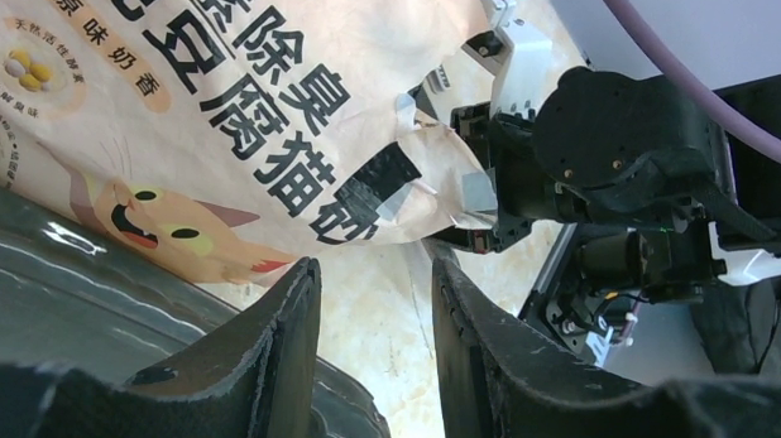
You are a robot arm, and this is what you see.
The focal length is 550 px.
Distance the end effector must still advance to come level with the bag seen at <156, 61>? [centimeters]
about 8.4 cm
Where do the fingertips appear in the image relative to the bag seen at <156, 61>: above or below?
below
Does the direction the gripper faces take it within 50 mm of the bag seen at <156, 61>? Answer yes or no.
no
